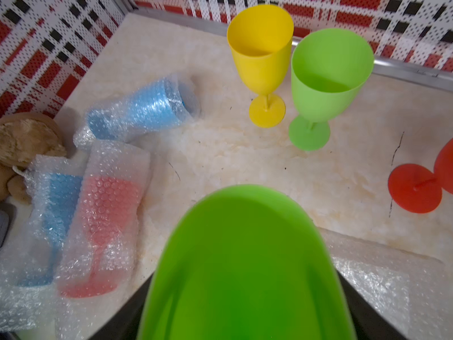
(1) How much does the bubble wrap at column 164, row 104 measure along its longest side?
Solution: Around 0.240 metres.
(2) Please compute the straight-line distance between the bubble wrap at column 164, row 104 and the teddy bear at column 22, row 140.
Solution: Around 0.299 metres.
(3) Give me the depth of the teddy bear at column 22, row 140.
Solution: Around 0.375 metres.
